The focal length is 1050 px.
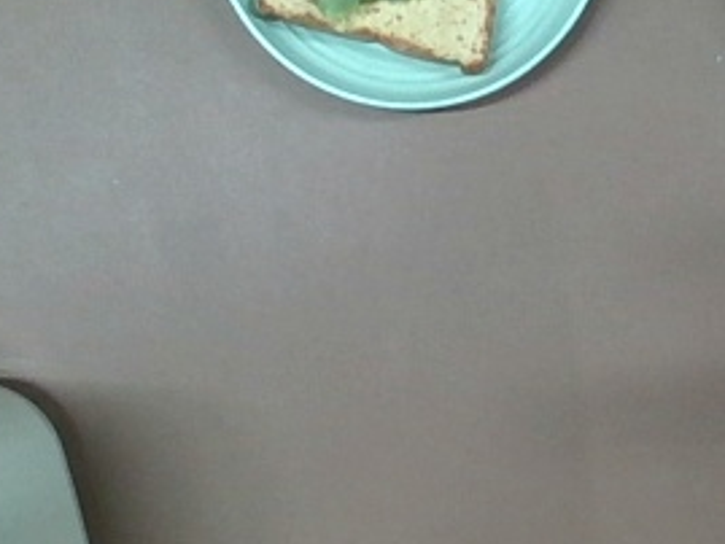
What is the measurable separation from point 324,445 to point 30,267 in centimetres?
18.1

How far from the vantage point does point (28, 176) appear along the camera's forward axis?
58.3 cm

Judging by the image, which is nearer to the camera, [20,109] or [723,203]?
[723,203]

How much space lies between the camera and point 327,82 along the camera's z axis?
1.771 feet

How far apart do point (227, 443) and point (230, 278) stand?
0.09m

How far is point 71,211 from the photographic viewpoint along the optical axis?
58.1cm

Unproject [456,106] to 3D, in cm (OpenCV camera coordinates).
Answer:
(5.0, -8.6, 54.8)

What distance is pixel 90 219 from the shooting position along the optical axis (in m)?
0.58

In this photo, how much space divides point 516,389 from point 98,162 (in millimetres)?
250

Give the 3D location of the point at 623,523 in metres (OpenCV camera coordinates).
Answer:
(0.142, 0.138, 0.551)

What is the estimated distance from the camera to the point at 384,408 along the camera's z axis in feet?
1.85

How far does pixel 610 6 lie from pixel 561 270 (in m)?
0.14

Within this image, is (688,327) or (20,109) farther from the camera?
(20,109)

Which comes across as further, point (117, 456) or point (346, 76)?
point (117, 456)

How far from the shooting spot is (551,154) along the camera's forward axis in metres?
0.54

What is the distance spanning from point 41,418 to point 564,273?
284 mm

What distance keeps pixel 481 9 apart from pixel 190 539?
32.3 centimetres

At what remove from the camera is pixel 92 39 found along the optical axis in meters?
0.57

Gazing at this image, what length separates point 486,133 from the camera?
546 millimetres

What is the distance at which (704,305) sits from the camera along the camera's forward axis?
53.6cm

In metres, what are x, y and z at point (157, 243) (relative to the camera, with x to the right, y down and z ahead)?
(-0.105, -0.014, 0.576)
